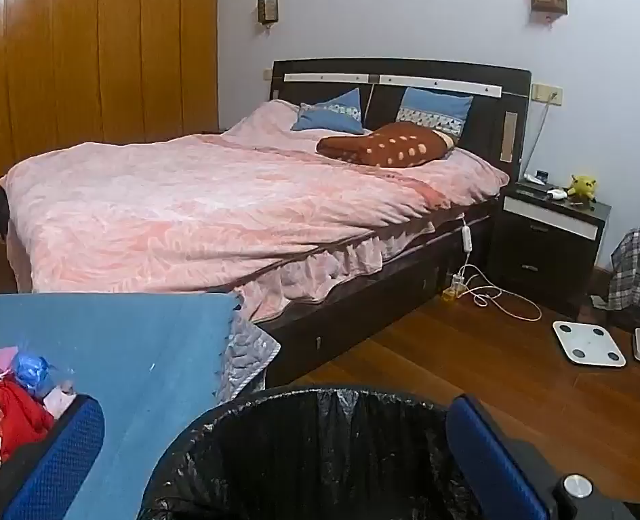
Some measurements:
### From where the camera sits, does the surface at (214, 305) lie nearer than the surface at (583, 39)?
Yes

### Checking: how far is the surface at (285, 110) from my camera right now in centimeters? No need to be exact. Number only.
262

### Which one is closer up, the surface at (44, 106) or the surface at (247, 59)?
surface at (44, 106)

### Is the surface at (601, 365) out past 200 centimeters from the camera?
No

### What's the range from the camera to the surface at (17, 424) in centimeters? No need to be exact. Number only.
30

